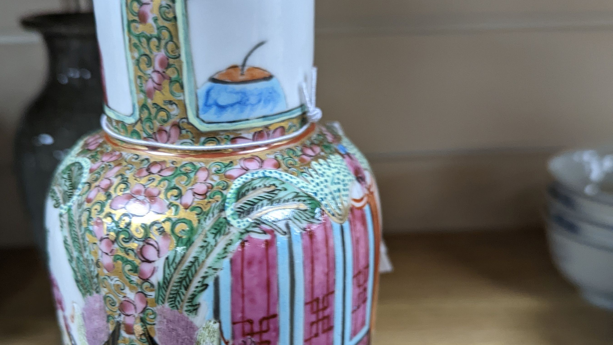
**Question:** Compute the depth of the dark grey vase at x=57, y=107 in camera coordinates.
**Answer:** About 478 mm from the camera.

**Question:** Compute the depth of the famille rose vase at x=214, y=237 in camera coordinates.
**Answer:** About 284 mm from the camera.

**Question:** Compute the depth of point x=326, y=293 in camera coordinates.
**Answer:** About 300 mm from the camera.

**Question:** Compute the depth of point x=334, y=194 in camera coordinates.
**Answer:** About 303 mm from the camera.

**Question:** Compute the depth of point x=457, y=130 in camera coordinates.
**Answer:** About 662 mm from the camera.

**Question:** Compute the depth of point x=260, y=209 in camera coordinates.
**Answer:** About 288 mm from the camera.

